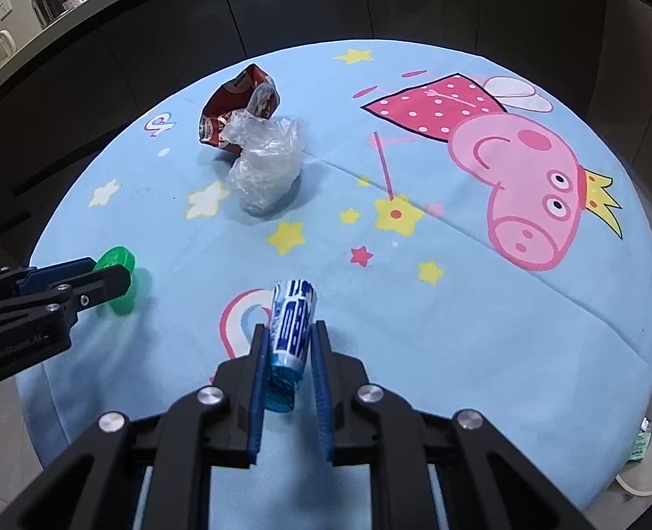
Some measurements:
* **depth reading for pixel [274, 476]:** 116 mm
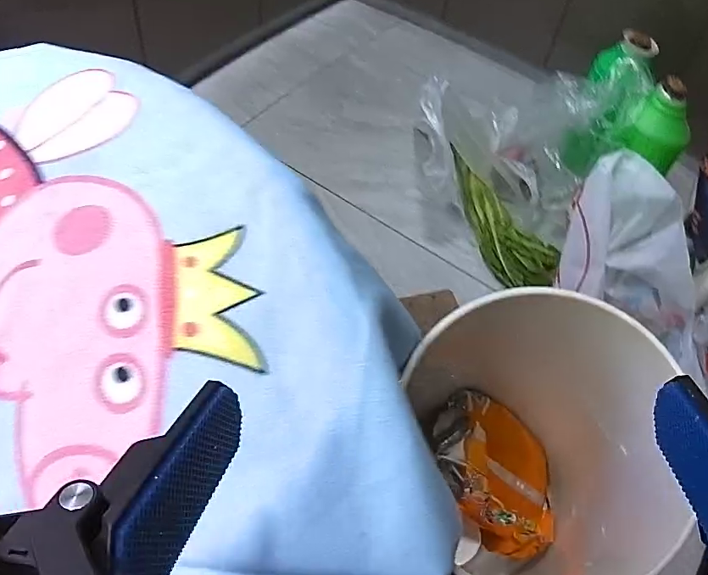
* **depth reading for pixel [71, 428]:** 161 mm
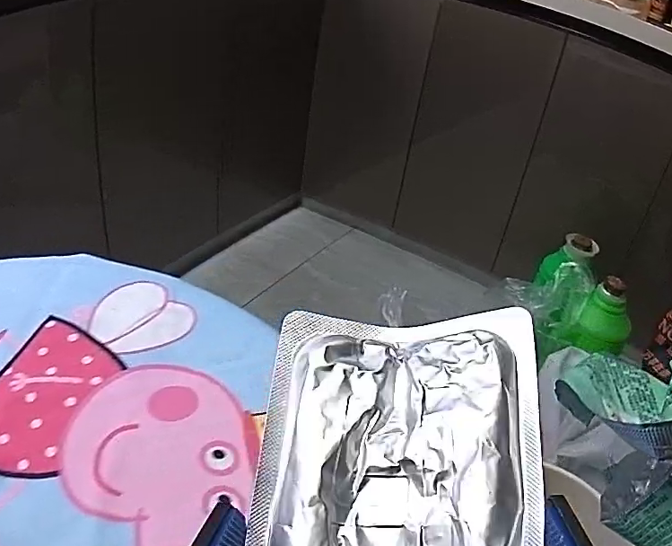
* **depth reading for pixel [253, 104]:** 1302 mm
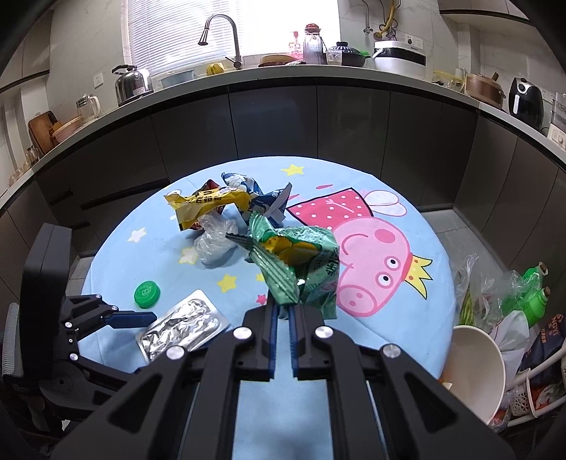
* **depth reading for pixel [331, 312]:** 141 mm
